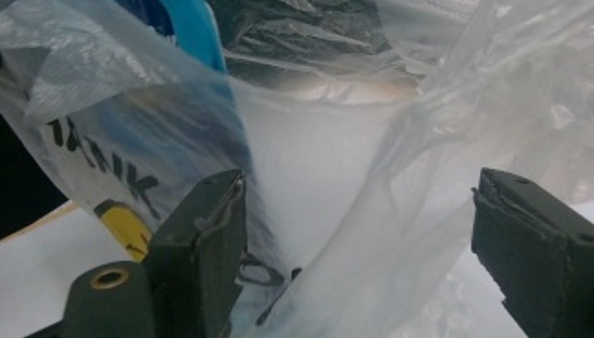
If you measured straight from pixel 92,252 to pixel 15,331 with a ruler, what would you get in millimetres? Leave out the unit.
80
Which one is closer up, pixel 550,256 or pixel 15,331?
pixel 550,256
Which one is deeper in the image, pixel 532,239 or pixel 48,250?
pixel 48,250
how much further back is pixel 92,252 compared to pixel 184,285
In millimetres, please. Leave out the unit.
308
How far from pixel 550,256 is pixel 184,285 in millimetres? Leave out the unit.
64
I'd like the distance from the camera to pixel 184,296. In millimetres, please. Leave out the unit.
71
Between pixel 532,239 and pixel 48,250, what's the distance in millimetres? Leave out the unit.
423
